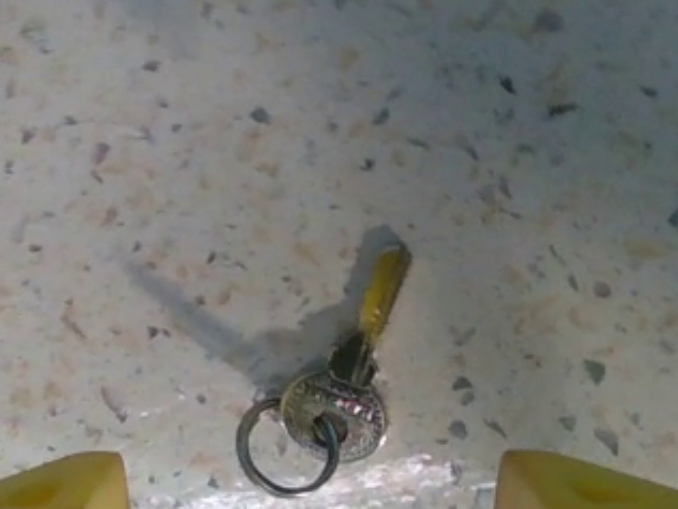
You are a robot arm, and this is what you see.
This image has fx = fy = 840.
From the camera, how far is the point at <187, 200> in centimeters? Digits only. 12.4
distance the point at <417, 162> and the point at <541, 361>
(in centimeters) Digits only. 3.2
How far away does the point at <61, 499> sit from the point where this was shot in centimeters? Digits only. 8.0
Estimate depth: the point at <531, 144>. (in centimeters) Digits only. 11.2
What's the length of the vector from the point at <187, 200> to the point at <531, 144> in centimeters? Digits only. 5.0
